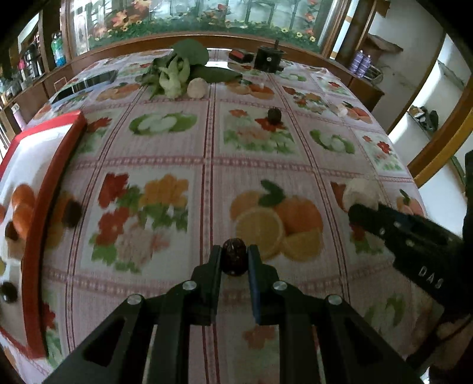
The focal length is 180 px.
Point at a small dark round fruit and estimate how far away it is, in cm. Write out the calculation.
Position in the image: (233, 256)
Opposite edges: (234, 238), (234, 276)
Size in pixels = 276 − 238 = 38 px
Actual size ≈ 2.4 cm
Distance = focal length × actual size / size in pixels = 180 × 2.4 / 38 = 11.4 cm
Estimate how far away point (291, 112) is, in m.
0.248
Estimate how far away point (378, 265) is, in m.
0.144
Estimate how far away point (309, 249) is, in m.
0.144
